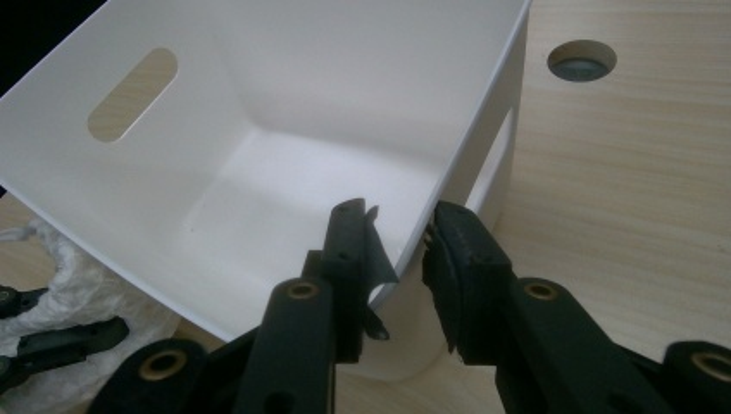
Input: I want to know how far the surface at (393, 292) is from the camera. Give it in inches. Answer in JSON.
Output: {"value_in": 3.5}
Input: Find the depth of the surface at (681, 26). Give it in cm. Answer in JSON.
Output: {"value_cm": 28.9}
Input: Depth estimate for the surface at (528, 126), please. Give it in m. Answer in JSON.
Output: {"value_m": 0.281}
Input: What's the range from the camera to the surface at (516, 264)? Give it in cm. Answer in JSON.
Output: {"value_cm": 23.2}
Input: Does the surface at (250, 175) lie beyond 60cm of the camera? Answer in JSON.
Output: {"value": false}
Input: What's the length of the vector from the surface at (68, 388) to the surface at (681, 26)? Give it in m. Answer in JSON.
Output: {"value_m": 0.471}
